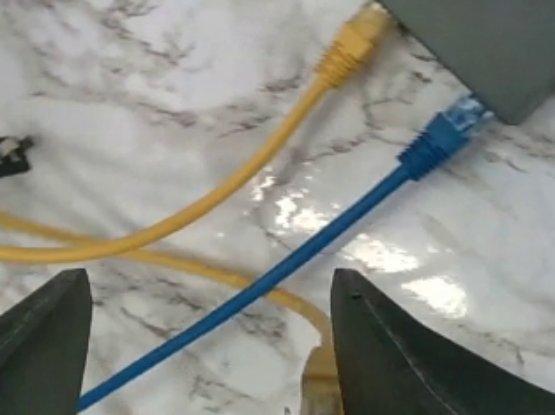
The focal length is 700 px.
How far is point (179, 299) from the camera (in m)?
0.306
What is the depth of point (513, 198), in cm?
23.1
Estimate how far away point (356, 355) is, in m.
0.119
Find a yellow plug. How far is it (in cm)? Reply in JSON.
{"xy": [366, 30], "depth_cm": 23.6}
